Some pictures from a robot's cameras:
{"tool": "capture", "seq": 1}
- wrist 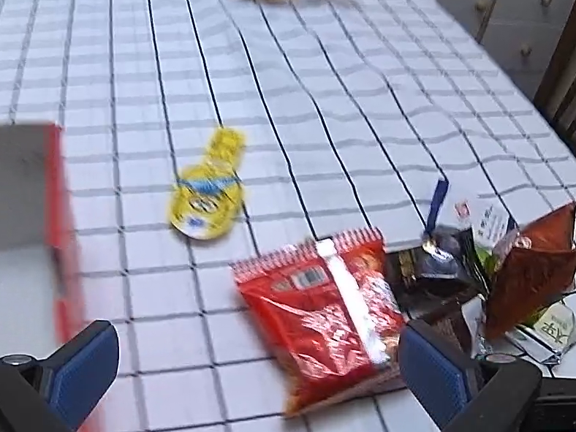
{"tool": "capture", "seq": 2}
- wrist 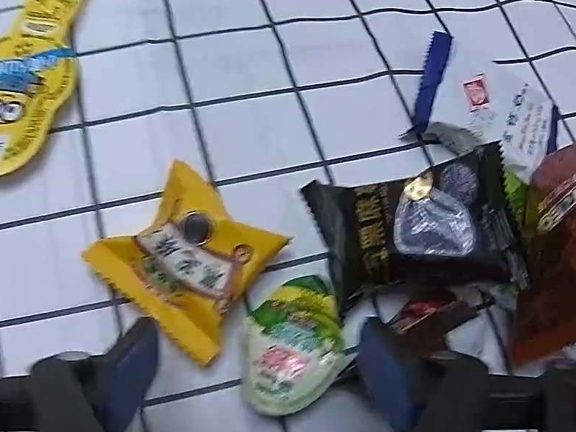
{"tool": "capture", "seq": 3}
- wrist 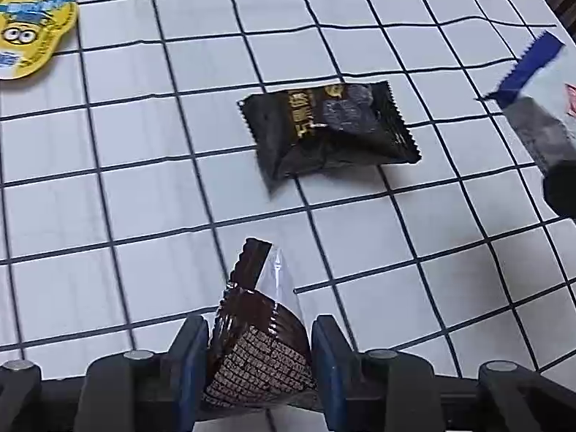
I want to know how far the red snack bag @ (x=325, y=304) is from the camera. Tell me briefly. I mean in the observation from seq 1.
The red snack bag @ (x=325, y=304) sits about 12.4 inches away.

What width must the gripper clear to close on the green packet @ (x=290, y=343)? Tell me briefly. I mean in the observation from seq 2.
Probably around 1.3 inches.

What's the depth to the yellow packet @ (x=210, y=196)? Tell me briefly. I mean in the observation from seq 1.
Estimated at 15.8 inches.

